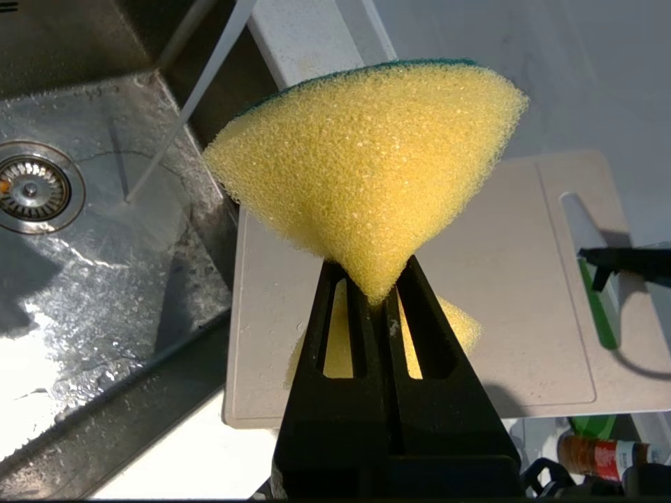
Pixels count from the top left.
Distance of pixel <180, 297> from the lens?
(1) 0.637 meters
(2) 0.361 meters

1

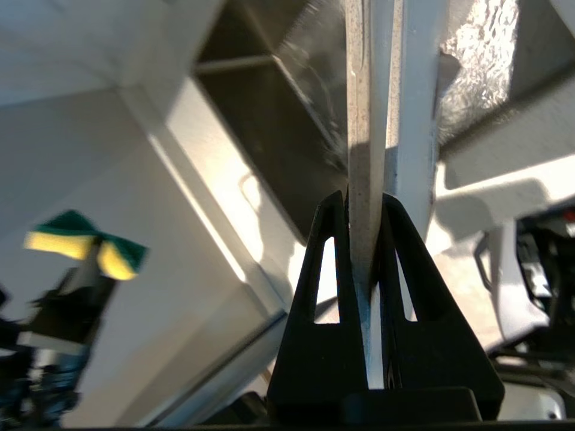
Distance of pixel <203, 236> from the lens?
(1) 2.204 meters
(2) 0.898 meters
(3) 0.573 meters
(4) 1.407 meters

2

